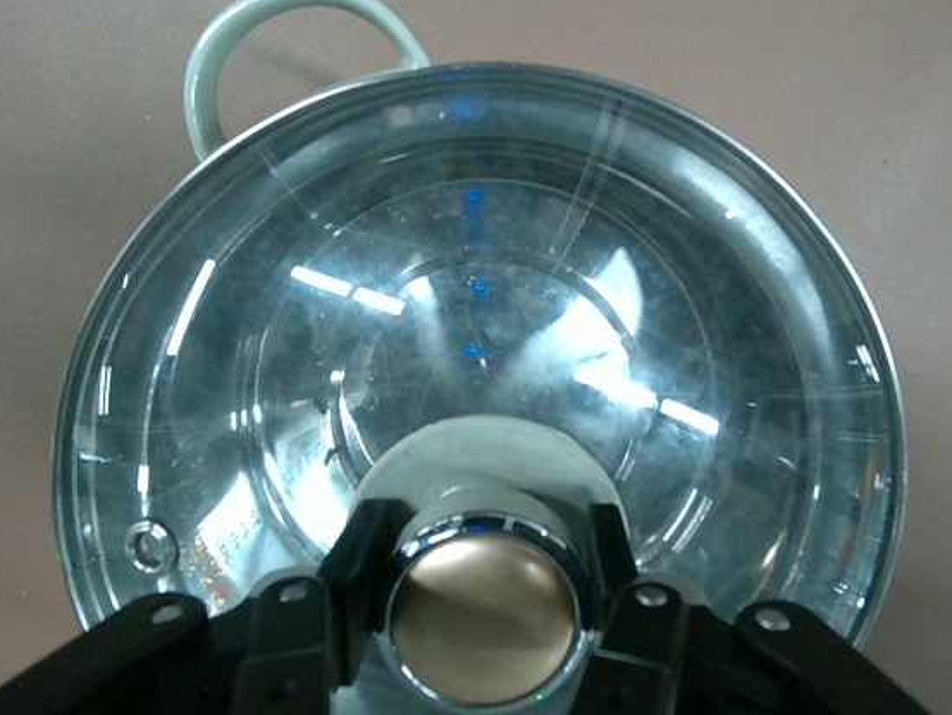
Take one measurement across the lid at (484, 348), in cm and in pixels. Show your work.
Physical size ≈ 21.9 cm
Edges: (80, 340), (889, 356)
Size in pixels = √((889 − 80)² + (356 − 340)²) = 809 px
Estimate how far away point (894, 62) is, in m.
0.31
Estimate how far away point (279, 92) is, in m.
0.30
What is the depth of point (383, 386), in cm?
23.8
